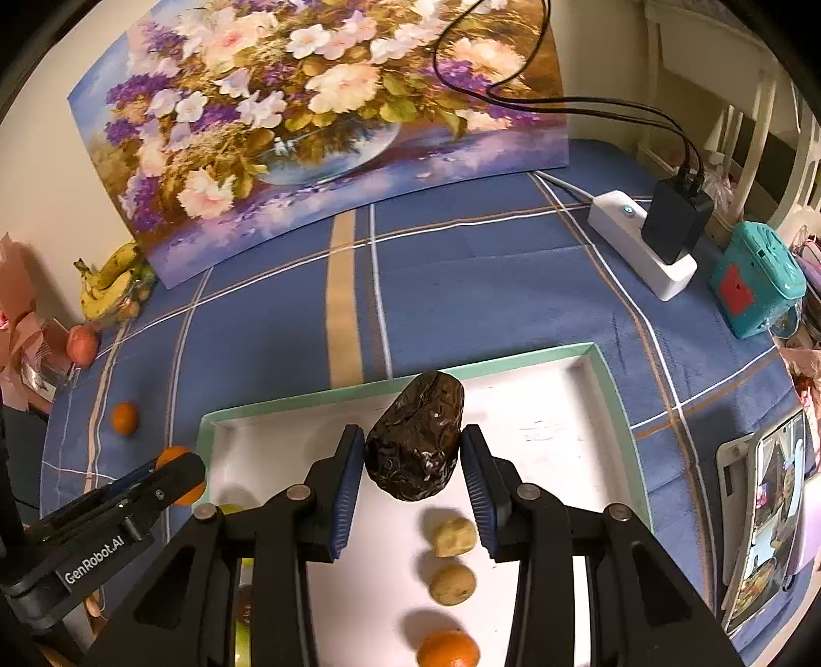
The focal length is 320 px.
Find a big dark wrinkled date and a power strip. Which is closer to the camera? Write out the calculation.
Big dark wrinkled date: pixel (411, 448), depth ≈ 10.6 cm
Power strip: pixel (617, 216), depth ≈ 22.0 cm
Depths: 10.6 < 22.0
Closer: big dark wrinkled date
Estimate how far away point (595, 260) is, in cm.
23.4
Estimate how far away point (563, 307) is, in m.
0.216
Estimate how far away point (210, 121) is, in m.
0.222
